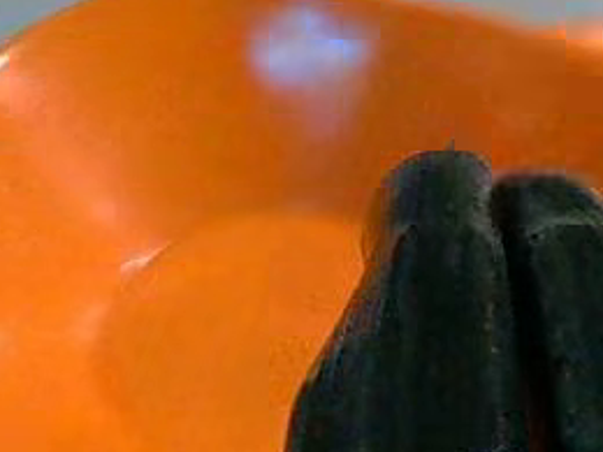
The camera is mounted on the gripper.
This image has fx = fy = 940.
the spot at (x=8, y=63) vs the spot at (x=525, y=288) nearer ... The spot at (x=525, y=288).
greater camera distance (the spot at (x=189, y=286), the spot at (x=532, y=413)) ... The spot at (x=189, y=286).
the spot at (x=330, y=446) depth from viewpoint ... 6.4 centimetres.
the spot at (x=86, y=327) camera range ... 27.7 centimetres.
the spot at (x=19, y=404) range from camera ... 24.8 centimetres.
